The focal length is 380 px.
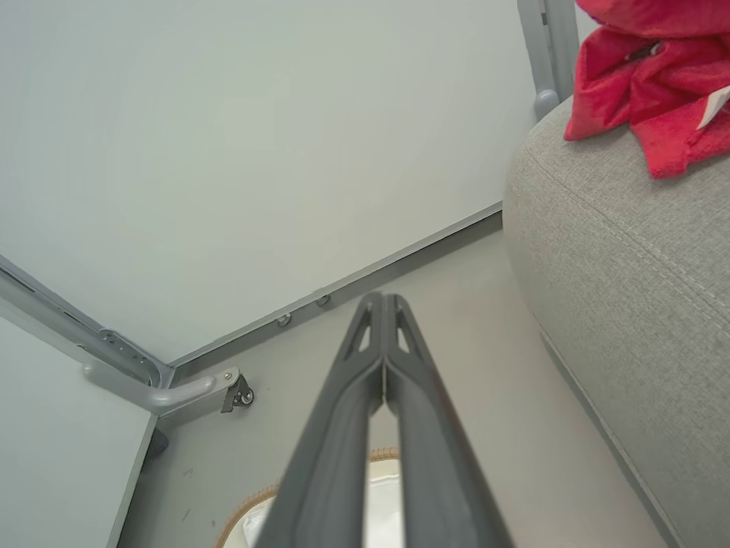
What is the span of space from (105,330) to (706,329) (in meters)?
0.967

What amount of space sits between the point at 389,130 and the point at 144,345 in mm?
717

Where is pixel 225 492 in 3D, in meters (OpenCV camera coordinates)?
(-0.251, 0.396, 0.666)

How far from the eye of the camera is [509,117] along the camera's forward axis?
24.22 inches

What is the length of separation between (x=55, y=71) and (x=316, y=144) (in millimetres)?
375

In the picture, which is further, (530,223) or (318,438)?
(530,223)

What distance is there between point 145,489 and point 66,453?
0.767ft

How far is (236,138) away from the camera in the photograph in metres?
0.593

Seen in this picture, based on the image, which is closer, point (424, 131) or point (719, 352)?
point (719, 352)

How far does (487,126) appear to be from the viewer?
621 mm

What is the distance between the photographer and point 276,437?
692 millimetres

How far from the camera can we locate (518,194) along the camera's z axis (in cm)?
35.6

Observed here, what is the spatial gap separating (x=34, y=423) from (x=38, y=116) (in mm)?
475

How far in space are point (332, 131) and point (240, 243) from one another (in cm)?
27.7

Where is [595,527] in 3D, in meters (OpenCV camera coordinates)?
(0.250, 0.276, 0.388)

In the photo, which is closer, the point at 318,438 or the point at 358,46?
the point at 318,438

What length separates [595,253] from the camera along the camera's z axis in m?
0.256

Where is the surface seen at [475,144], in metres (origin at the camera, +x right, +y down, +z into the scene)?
(0.193, -0.224, 0.639)

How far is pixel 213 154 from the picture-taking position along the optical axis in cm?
60.4

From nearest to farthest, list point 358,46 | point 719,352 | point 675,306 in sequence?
point 719,352
point 675,306
point 358,46

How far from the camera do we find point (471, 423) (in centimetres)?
53.2

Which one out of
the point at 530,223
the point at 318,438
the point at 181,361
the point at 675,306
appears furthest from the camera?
the point at 181,361

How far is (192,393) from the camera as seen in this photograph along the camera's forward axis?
764mm
